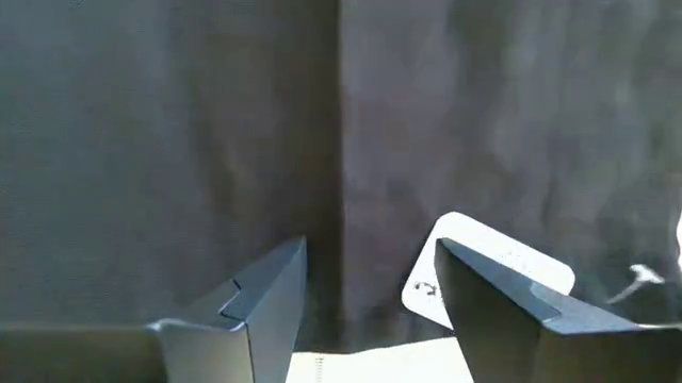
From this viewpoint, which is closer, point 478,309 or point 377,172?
point 478,309

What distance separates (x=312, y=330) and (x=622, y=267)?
0.11 m

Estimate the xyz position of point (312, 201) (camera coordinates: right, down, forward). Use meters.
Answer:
(-0.009, 0.003, 0.111)

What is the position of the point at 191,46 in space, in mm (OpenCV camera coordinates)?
(-44, -43, 102)

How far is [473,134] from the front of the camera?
0.12 m

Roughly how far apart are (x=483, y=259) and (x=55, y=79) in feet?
0.43

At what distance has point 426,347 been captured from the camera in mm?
122

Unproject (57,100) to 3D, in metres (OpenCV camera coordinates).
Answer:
(-0.084, -0.027, 0.101)

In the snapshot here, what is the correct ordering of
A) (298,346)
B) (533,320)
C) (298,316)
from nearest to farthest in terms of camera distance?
(533,320)
(298,316)
(298,346)

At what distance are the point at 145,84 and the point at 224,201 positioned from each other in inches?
1.64

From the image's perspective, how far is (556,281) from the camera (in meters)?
0.12

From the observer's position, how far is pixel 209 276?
11.3 centimetres

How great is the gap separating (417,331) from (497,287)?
0.187ft

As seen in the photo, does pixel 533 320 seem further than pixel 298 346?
No

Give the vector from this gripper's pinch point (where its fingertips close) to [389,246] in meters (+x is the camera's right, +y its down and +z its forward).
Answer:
(0.006, -0.001, 0.007)

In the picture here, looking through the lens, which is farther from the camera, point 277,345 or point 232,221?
point 232,221

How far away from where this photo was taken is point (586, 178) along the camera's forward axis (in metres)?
0.12

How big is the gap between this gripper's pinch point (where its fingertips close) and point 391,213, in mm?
14

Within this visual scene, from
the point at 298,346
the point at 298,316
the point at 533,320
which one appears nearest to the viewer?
the point at 533,320

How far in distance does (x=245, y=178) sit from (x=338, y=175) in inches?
1.15

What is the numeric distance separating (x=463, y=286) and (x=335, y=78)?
69 mm

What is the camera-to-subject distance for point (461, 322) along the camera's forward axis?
0.09 metres

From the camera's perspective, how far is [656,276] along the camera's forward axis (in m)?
0.12

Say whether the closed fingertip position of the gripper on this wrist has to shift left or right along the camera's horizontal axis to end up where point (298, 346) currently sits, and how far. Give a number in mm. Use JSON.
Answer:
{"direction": "left", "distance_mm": 25}

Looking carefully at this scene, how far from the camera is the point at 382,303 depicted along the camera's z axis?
0.12m

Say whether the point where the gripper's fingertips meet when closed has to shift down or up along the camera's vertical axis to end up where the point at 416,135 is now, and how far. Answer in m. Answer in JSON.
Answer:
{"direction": "up", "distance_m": 0.037}

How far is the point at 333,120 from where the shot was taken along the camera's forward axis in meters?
0.11
